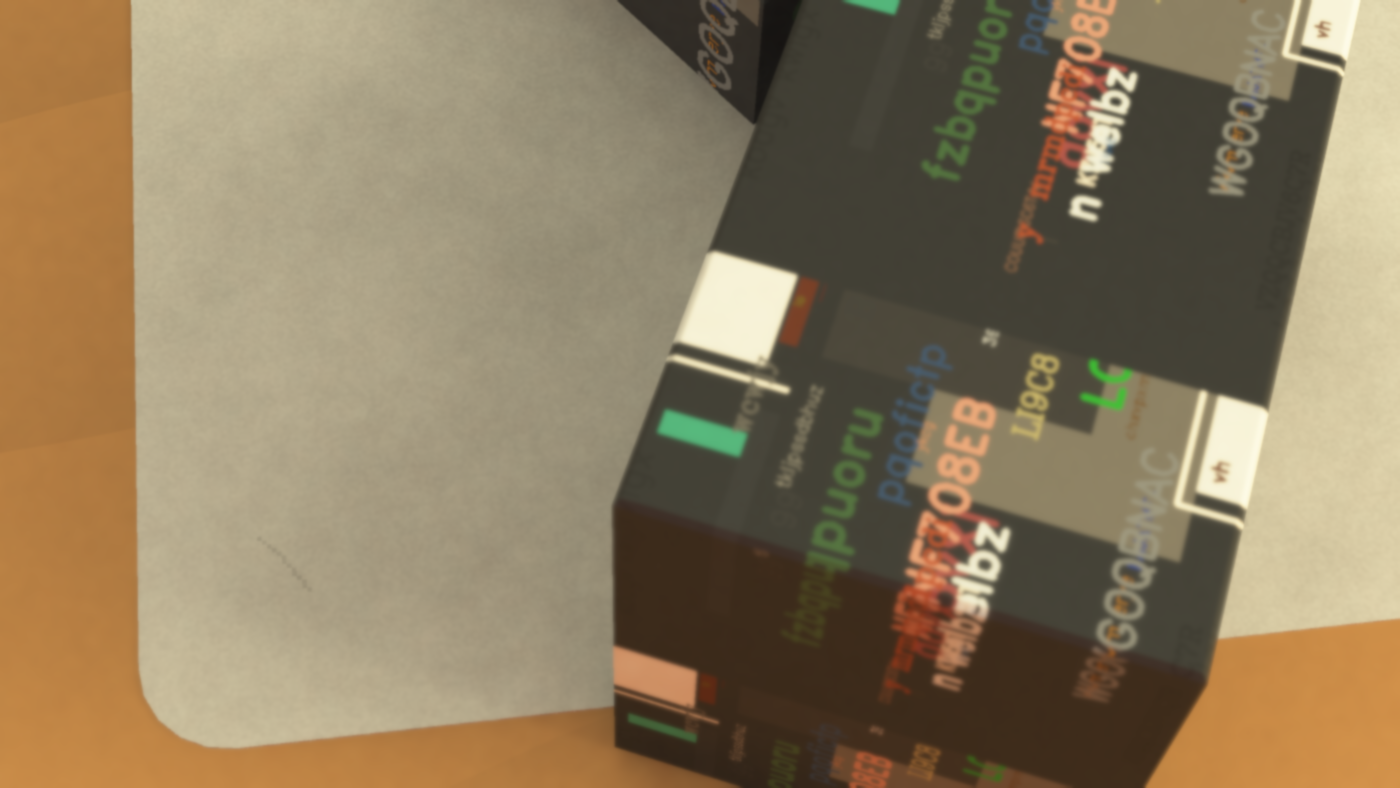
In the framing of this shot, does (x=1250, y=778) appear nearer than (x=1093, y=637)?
No

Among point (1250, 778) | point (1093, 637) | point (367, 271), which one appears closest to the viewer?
point (1093, 637)

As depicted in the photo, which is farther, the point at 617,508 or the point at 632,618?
the point at 632,618

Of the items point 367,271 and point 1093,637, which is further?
point 367,271

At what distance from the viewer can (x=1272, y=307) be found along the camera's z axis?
0.840 ft

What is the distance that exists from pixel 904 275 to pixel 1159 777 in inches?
3.67

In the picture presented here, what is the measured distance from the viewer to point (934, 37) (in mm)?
273

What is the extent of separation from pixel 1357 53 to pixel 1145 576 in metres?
0.163

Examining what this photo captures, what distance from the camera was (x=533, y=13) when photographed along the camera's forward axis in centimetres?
36.9

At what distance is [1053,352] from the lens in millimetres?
252

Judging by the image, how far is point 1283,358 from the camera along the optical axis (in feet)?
1.121

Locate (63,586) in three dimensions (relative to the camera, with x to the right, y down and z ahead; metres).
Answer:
(-0.090, 0.027, 0.318)

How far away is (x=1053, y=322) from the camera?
254mm

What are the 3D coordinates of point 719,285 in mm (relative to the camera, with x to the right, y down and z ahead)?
(2, -12, 255)

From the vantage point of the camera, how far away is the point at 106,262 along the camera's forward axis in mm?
344

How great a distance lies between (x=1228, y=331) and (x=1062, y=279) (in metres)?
0.019

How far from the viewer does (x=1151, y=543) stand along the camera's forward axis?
0.791 ft

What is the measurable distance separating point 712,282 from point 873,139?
28mm

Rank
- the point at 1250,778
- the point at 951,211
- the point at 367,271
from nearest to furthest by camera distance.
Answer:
1. the point at 951,211
2. the point at 1250,778
3. the point at 367,271

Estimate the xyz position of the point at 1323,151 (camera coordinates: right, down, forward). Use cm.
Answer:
(7.4, -2.9, 26.7)

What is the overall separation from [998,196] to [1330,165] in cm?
11.8

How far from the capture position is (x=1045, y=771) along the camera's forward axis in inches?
10.54

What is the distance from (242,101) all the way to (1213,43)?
0.160m
